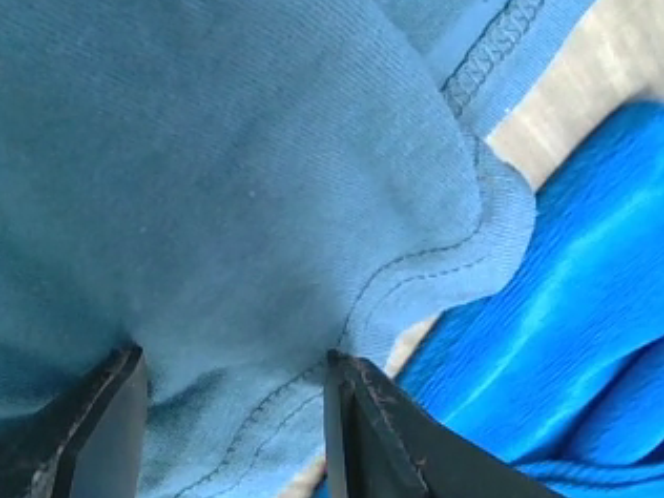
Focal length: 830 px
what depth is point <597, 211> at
about 0.192m

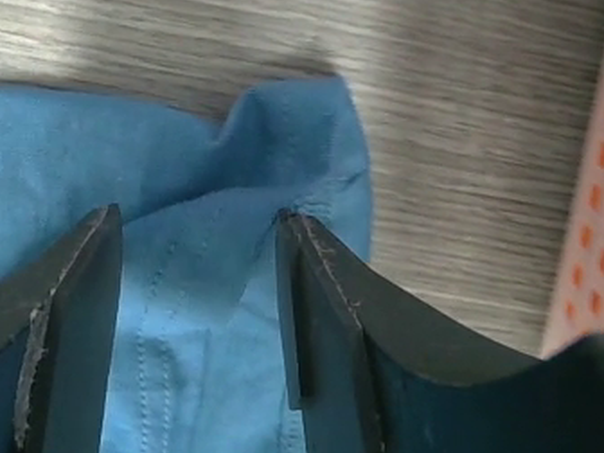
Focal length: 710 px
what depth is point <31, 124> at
about 0.158m

